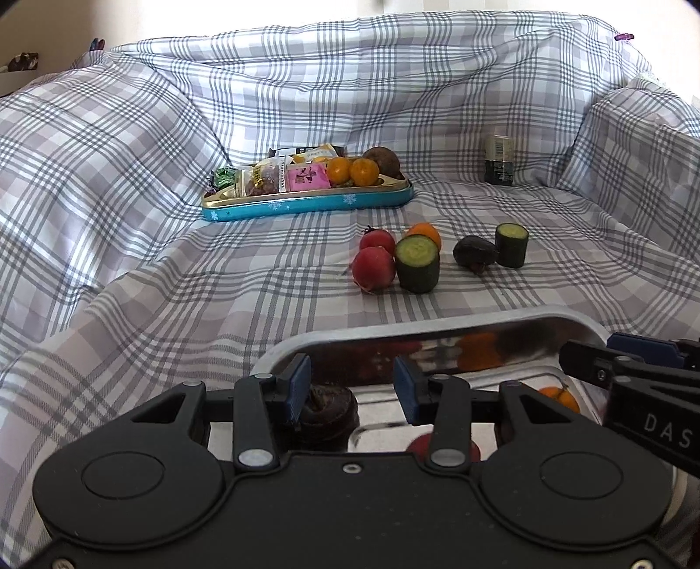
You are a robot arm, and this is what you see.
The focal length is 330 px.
[INFO] direct distance the spot at (384, 253)–the spot at (316, 304) (cm): 6.9
[INFO] the spot at (149, 376) distance from lens (cm): 18.9
[INFO] the spot at (384, 253) camera depth (cm): 26.7
[INFO] range to the spot at (172, 207) (cm): 42.6
[INFO] measured depth of the spot at (183, 176) (cm): 46.3
[INFO] camera distance the spot at (263, 93) minus the spot at (405, 518) (cm): 44.0
[INFO] the spot at (316, 304) camera range (cm): 26.3
